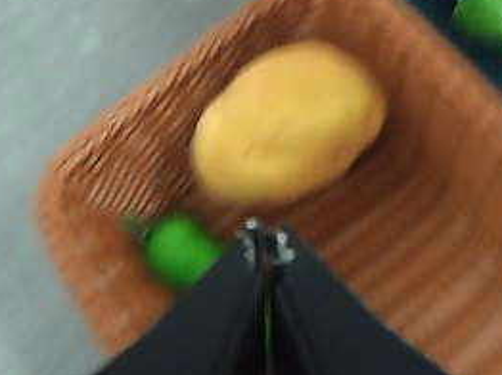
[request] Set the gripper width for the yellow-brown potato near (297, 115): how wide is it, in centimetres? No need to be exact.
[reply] Approximately 9 centimetres.
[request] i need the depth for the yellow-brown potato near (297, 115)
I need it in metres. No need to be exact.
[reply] Approximately 0.39 metres.
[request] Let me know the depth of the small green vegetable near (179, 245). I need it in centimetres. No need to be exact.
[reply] Approximately 41 centimetres.
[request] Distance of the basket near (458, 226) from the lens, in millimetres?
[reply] Approximately 407 millimetres.
